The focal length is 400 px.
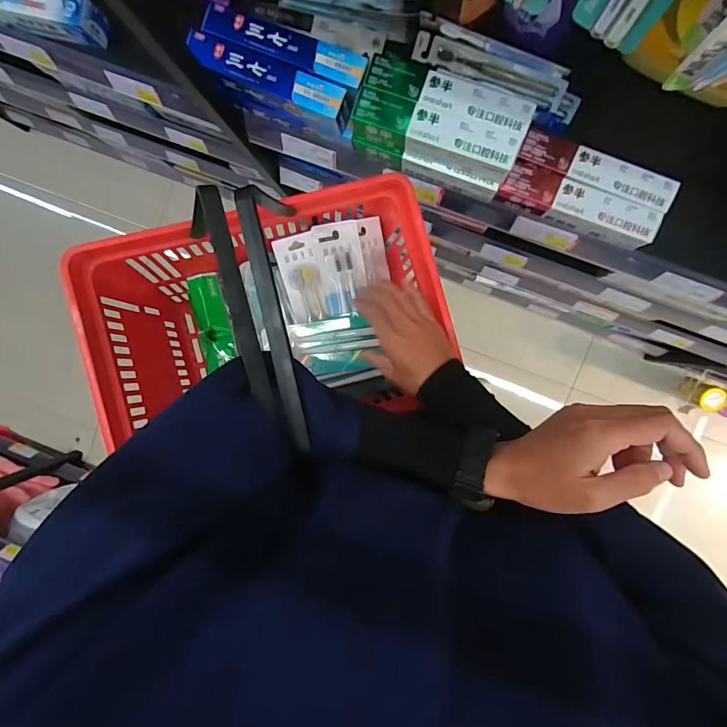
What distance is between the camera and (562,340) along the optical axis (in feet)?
4.64

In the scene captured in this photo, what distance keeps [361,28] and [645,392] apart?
1279mm

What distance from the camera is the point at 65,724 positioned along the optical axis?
0.14 meters

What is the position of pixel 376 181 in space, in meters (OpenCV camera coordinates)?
(0.016, -0.224, 0.498)

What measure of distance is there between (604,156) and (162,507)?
2.218 feet

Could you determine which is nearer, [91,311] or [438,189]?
[91,311]

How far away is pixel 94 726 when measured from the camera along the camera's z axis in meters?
0.14

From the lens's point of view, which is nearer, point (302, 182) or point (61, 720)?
point (61, 720)

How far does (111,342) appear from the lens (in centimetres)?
48.9

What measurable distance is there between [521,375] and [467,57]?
1.18 metres

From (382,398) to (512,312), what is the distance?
115.5 cm

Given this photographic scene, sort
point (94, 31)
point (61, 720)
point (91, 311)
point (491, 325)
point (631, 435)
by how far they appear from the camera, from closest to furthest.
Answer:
point (61, 720), point (631, 435), point (91, 311), point (94, 31), point (491, 325)

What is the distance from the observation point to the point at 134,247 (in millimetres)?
487

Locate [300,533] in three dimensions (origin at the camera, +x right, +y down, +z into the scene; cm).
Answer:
(-4.1, 10.9, 26.0)

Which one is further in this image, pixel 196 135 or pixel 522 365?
pixel 522 365

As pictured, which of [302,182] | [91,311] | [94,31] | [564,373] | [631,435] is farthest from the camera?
[564,373]

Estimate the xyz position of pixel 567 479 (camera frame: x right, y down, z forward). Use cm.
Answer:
(14.5, 8.3, 28.9)

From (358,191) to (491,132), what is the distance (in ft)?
0.64

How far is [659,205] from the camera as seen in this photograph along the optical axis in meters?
0.56

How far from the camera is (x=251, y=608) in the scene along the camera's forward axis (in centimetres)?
20.0

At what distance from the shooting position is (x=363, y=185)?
501 mm

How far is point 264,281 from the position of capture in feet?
1.17

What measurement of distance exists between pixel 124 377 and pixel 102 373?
3.5 cm
